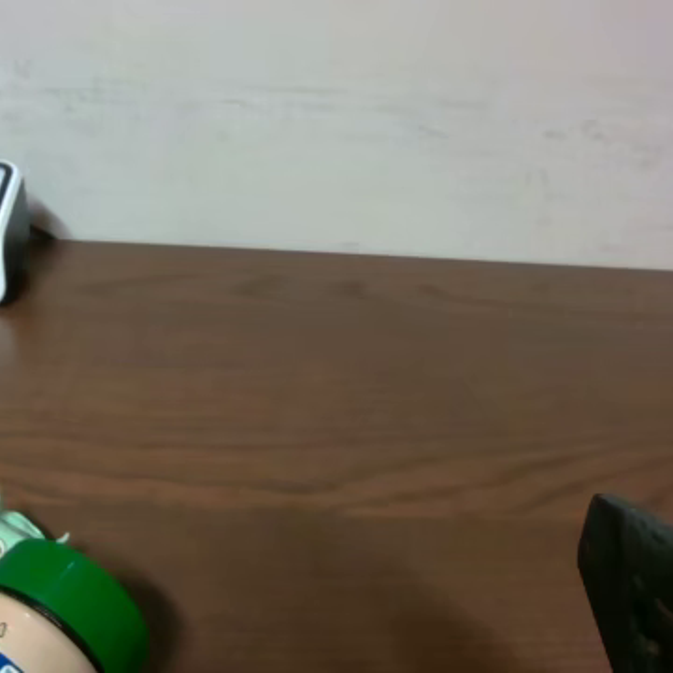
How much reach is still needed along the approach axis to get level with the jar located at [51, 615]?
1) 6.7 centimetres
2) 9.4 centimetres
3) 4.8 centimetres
1)

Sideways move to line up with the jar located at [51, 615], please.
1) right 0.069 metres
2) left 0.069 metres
2)

